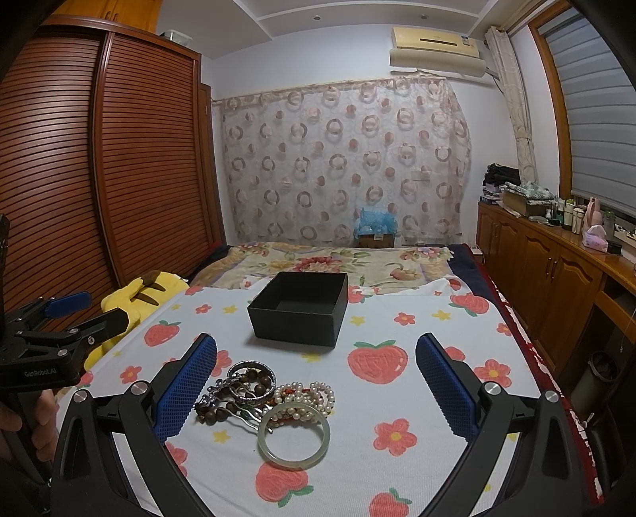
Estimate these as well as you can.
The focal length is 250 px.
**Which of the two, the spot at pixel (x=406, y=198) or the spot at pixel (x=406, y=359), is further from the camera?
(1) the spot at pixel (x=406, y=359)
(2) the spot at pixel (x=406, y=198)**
2

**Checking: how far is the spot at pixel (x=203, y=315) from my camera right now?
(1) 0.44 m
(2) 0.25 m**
1

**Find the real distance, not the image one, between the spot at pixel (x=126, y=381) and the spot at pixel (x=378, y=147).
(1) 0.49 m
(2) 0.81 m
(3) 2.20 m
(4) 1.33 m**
3

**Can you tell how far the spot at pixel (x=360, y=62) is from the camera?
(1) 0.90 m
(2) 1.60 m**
2

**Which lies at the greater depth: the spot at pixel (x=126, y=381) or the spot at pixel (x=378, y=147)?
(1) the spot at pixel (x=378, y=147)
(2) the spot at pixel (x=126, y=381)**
1

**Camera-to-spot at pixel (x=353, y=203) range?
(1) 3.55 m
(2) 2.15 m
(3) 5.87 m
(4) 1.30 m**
2

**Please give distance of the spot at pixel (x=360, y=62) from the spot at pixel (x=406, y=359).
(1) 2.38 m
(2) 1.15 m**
1

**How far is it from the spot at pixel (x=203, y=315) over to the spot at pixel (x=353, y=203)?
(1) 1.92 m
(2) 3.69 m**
1

